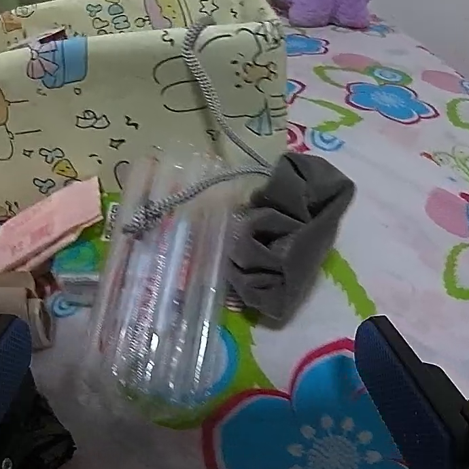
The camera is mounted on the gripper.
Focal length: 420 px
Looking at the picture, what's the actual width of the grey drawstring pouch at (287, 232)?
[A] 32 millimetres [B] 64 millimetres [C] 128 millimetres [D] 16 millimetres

A

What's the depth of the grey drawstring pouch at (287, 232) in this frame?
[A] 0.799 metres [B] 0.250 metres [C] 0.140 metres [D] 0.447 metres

C

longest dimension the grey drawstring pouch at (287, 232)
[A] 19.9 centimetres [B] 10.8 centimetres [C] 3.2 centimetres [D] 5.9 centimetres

D

